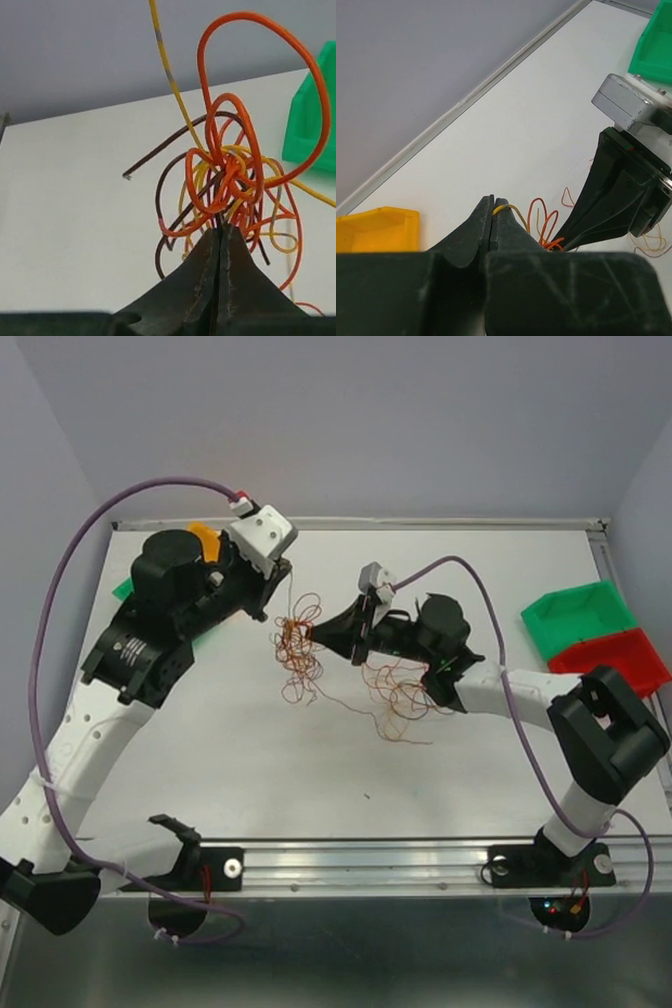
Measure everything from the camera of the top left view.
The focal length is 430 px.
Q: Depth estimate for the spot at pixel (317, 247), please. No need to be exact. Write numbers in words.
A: forty centimetres
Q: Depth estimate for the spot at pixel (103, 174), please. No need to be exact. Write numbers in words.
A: fifty-five centimetres
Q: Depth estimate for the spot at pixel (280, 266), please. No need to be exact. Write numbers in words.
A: thirty-nine centimetres
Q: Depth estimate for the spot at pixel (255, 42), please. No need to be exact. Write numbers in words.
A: sixty-four centimetres
